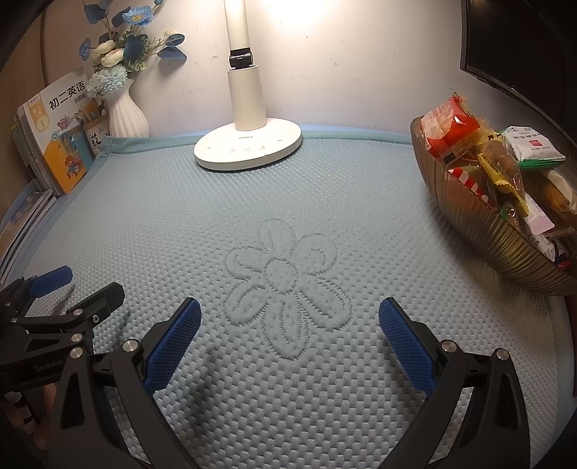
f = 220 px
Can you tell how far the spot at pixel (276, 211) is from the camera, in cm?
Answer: It's roughly 20.0 centimetres from the lens.
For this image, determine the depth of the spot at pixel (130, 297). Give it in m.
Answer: About 0.146 metres.
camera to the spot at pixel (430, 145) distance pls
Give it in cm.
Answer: The depth is 14.2 centimetres.
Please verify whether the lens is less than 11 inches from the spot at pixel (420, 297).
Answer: Yes.
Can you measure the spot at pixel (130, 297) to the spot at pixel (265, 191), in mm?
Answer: Straight line: 162 millimetres.
